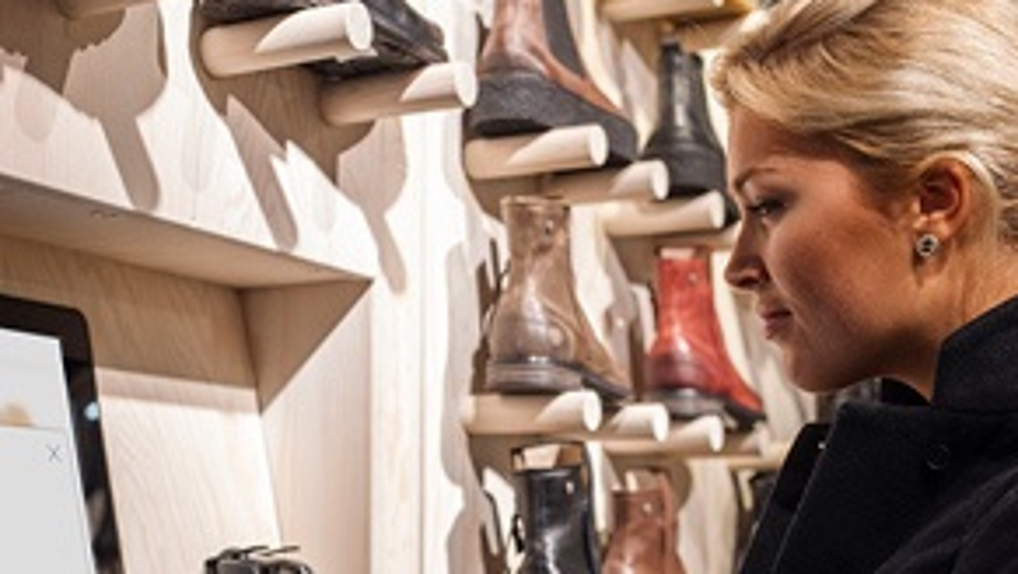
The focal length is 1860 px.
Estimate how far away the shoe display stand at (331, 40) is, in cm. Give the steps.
Endpoints: (198, 43), (476, 86)
True size ≈ 28.5 cm
Size in the image = √((476 − 198)² + (86 − 43)²) = 281 px
Distance = focal length × true size ÷ size in the image = 1860 × 28.5 ÷ 281 = 188.6 cm
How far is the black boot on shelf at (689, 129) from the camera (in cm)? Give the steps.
Endpoints: (678, 42), (683, 198)
True size ≈ 24.4 cm
Size in the image = √((683 − 678)² + (198 − 42)²) = 156 px
Distance = focal length × true size ÷ size in the image = 1860 × 24.4 ÷ 156 = 290.9 cm
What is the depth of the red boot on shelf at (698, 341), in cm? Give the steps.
Endpoints: (674, 248), (737, 429)
True size ≈ 30.2 cm
Size in the image = √((737 − 674)² + (429 − 248)²) = 192 px
Distance = focal length × true size ÷ size in the image = 1860 × 30.2 ÷ 192 = 292.6 cm
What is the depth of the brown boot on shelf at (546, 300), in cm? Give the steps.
Endpoints: (548, 198), (548, 394)
True size ≈ 25.5 cm
Size in the image = 394 − 198 = 196 px
Distance = focal length × true size ÷ size in the image = 1860 × 25.5 ÷ 196 = 242.0 cm
